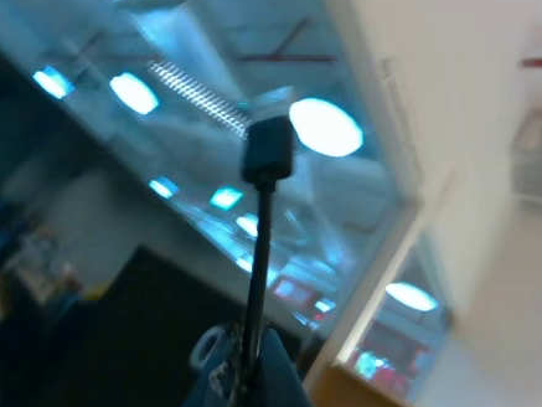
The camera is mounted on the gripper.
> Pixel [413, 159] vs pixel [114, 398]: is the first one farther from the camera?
No.
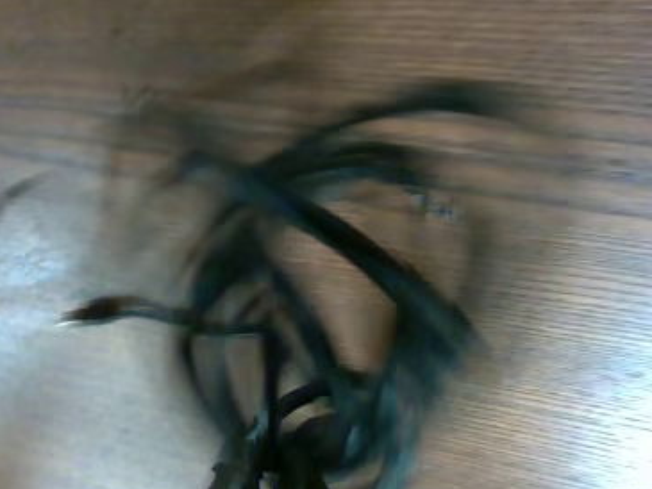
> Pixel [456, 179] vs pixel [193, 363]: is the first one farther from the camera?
No.
